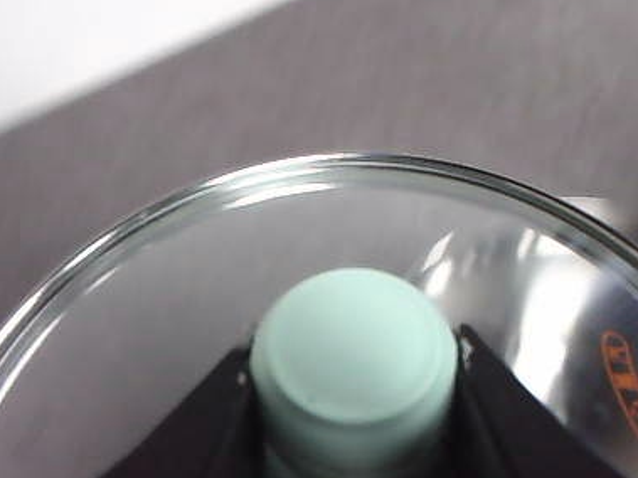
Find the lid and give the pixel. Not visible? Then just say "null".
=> column 143, row 327
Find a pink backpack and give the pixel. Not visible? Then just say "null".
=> null
